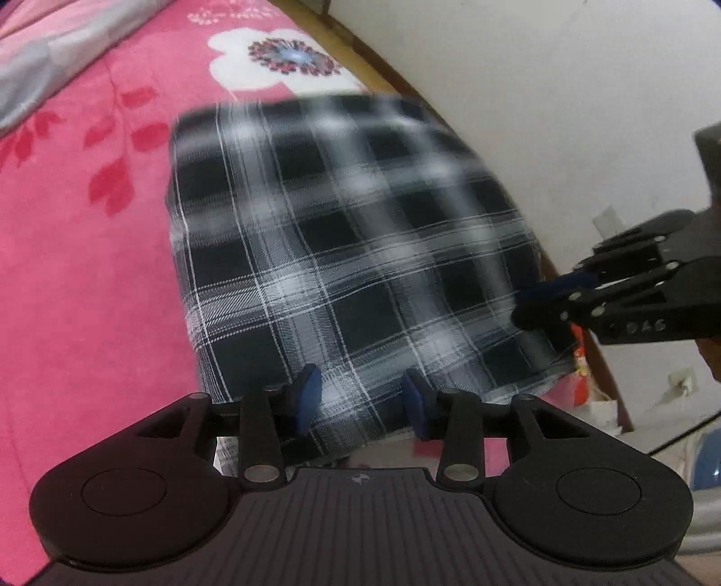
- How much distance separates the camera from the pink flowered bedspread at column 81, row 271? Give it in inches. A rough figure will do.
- About 8 in from the camera.
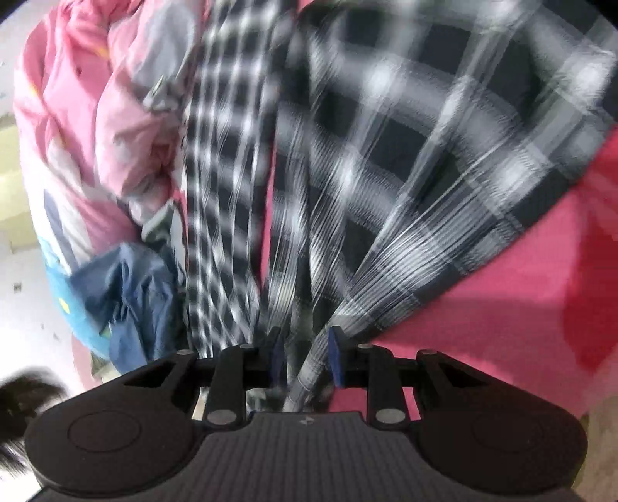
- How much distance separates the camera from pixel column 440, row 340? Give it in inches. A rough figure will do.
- About 5 in from the camera.
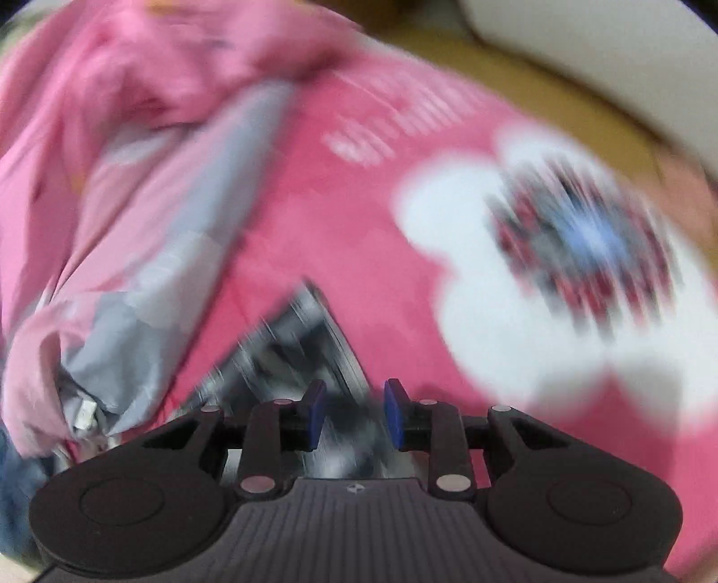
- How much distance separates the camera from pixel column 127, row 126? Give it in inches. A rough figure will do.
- About 15 in from the camera.
